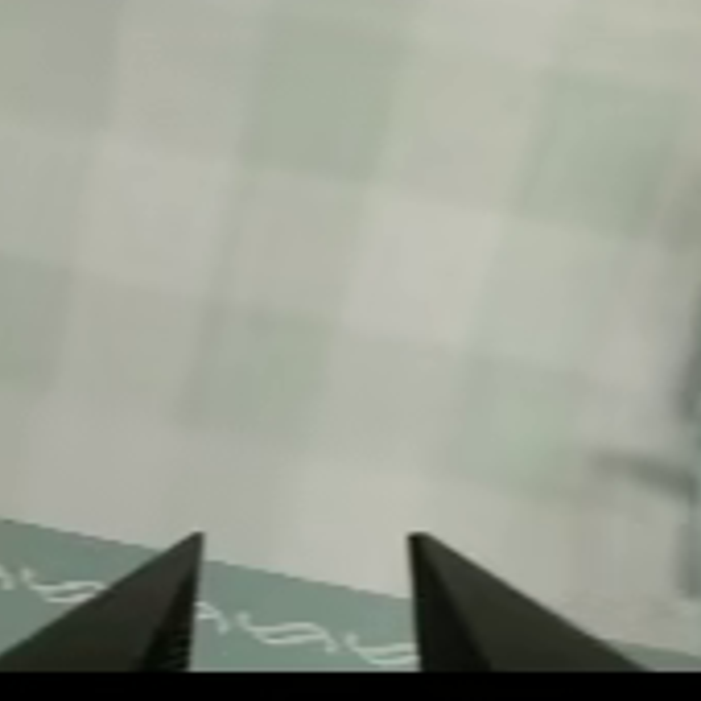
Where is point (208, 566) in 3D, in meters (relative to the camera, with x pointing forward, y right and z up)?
(0.300, -0.046, -0.070)

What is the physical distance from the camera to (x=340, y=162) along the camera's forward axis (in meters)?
0.279

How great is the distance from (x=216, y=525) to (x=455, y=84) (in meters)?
0.152

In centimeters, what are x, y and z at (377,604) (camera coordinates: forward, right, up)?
(30.4, 0.9, -8.2)

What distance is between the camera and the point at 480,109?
277 millimetres

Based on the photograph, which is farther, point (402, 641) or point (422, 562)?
point (402, 641)

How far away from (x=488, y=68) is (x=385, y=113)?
1.24 inches

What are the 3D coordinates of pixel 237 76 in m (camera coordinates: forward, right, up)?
(0.273, -0.033, 0.079)

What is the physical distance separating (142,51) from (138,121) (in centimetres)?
2.0

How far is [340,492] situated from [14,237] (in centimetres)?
12.7

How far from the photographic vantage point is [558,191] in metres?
0.282

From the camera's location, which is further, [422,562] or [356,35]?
[356,35]

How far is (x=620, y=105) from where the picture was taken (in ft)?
0.910

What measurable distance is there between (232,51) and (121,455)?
127 millimetres

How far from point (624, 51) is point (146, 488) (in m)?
0.192

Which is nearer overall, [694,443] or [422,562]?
[422,562]

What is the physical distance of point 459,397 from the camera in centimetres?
29.3

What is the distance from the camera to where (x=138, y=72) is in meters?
0.273

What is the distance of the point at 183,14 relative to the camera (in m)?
0.270

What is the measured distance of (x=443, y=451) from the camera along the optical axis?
0.295m

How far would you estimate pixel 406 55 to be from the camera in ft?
0.896
